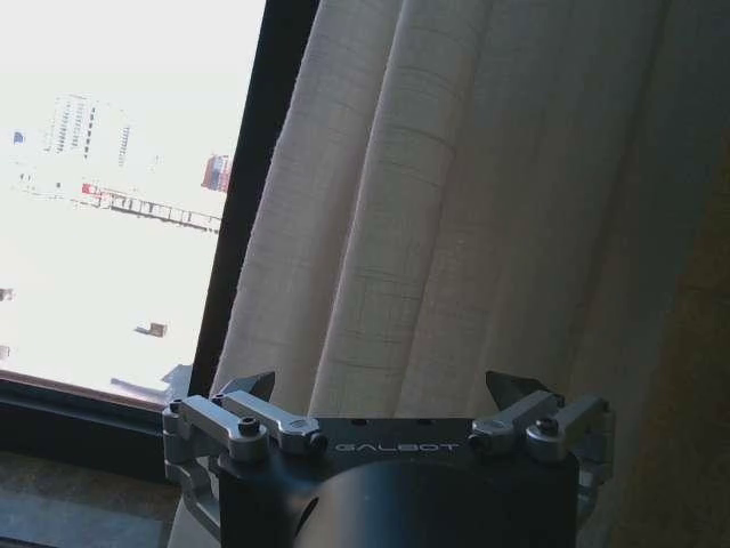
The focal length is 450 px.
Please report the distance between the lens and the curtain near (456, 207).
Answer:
35.5 centimetres
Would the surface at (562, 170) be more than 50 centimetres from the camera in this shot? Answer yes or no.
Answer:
No
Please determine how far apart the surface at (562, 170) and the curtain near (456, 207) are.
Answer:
8.8 centimetres
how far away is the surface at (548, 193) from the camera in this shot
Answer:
35.6 centimetres
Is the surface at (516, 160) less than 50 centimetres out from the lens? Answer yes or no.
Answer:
Yes
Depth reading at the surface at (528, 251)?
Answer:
34.9 centimetres
